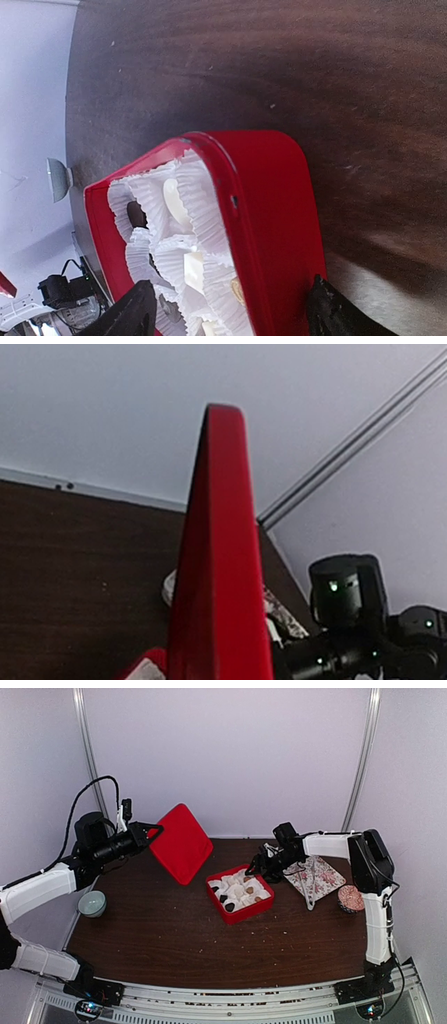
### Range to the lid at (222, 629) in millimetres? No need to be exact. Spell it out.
Ninety-five millimetres

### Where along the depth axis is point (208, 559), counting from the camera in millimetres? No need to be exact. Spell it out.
One hundred thirteen millimetres

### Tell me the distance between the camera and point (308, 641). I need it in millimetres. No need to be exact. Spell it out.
Four hundred fifty-two millimetres

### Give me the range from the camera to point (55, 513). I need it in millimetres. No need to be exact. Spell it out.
Five hundred fifty-five millimetres

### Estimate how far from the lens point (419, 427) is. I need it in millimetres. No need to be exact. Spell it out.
Eight hundred fifty-five millimetres

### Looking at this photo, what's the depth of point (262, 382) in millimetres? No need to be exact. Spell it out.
Six hundred sixty-six millimetres

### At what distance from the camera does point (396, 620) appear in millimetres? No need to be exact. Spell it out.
Four hundred thirty-eight millimetres

